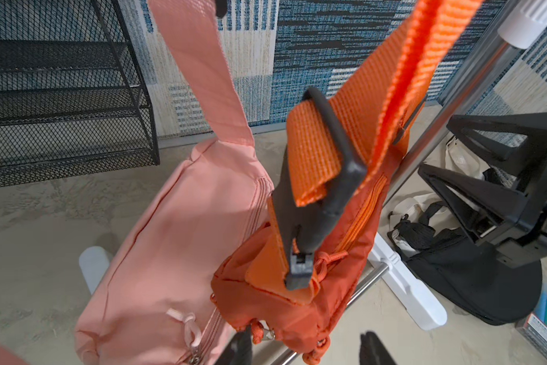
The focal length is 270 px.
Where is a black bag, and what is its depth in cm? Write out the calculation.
Location: (494, 291)
Edges: (398, 223), (535, 305)
Size in pixels = √((535 - 398)² + (305 - 223)²) = 160 px
Physical size ≈ 28.3 cm
Depth = focal length · physical size / size in pixels = 270 · 28.3 / 160 = 47.8 cm
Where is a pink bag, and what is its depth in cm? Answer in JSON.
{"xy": [154, 334], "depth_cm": 24.0}
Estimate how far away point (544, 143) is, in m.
0.21
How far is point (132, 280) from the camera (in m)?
0.28
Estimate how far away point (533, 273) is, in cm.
51.7
